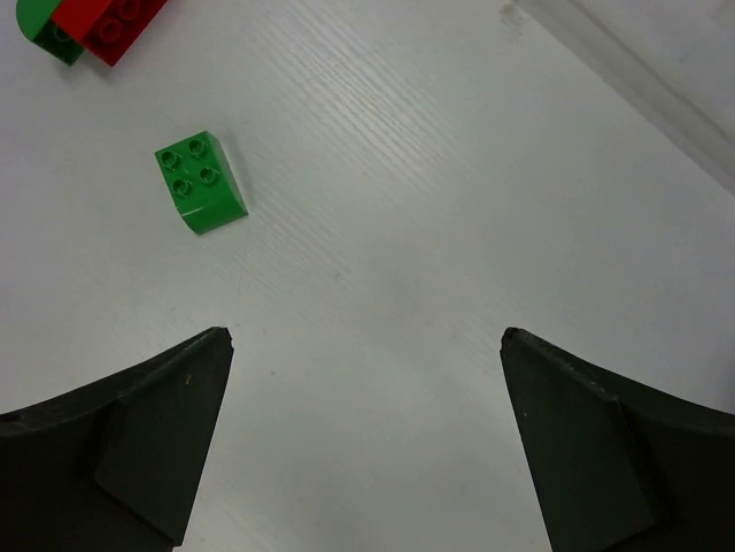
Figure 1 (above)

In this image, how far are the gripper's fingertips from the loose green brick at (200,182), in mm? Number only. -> 145
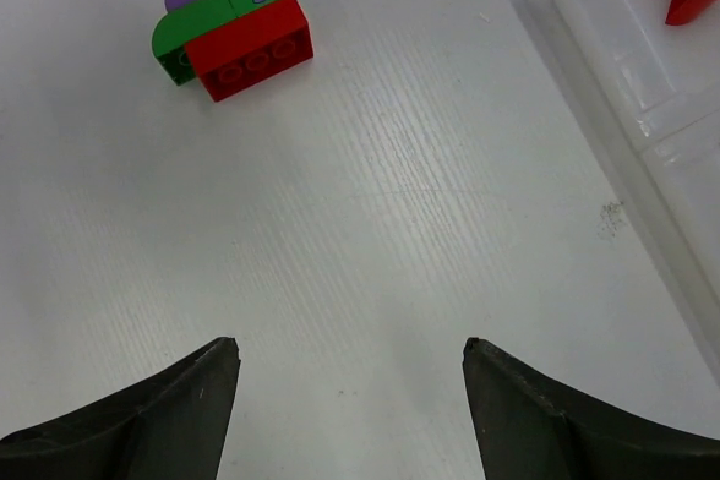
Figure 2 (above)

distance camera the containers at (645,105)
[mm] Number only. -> 231
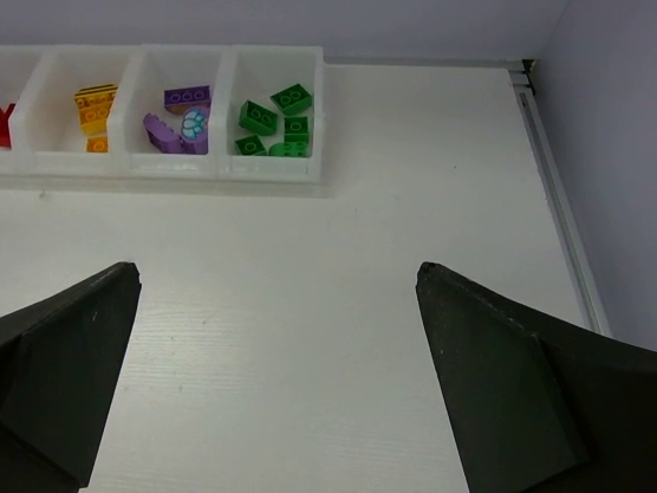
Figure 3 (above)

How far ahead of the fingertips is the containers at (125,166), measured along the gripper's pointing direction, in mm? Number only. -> 314
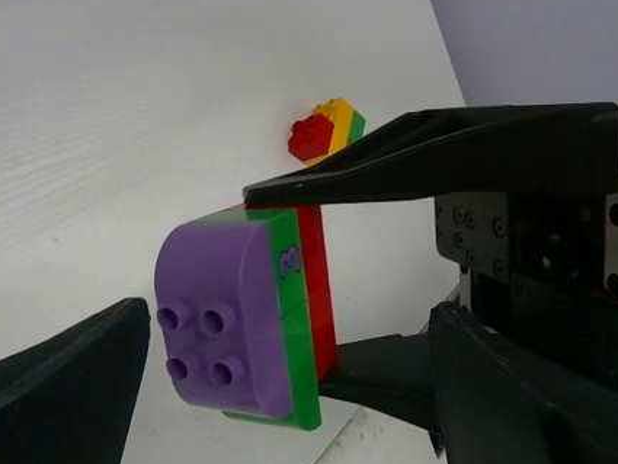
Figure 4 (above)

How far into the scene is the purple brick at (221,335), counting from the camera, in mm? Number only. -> 160
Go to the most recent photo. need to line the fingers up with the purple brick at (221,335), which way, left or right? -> left
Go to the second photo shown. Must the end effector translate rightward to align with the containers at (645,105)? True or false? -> true
